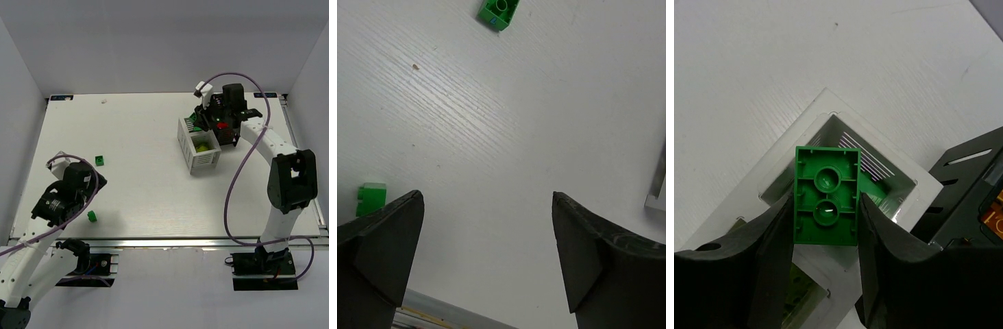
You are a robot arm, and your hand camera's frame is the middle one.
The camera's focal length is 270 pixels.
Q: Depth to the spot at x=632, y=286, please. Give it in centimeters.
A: The camera is 6.1 centimeters from the spot at x=632, y=286.
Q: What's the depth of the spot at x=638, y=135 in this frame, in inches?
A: Approximately 16.6 inches.
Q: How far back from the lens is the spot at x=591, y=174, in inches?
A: Estimated at 15.3 inches.
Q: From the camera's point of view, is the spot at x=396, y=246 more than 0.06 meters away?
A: yes
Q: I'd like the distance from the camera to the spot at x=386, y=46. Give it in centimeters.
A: It's about 25.9 centimeters away.
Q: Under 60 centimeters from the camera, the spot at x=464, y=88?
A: yes
